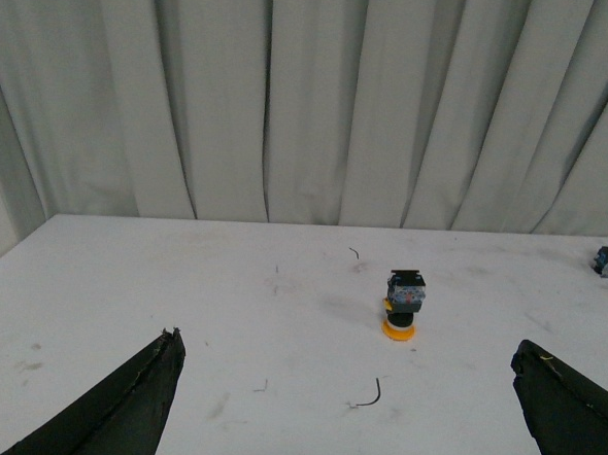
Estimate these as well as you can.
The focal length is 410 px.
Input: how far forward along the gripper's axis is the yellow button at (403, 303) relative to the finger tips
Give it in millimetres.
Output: Approximately 280 mm.
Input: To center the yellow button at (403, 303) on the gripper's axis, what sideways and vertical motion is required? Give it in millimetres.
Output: Right by 98 mm and down by 205 mm.
